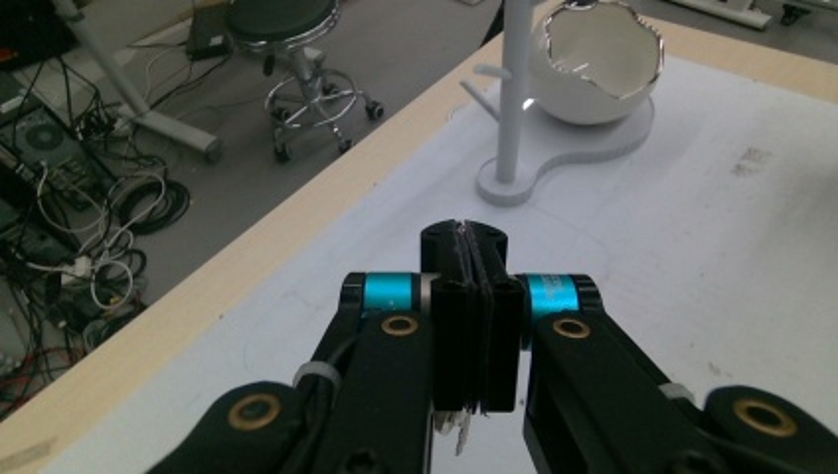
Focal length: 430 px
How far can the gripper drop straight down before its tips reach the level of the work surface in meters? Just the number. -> 0.238
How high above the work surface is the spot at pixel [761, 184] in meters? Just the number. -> 0.000
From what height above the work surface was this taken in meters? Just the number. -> 0.335
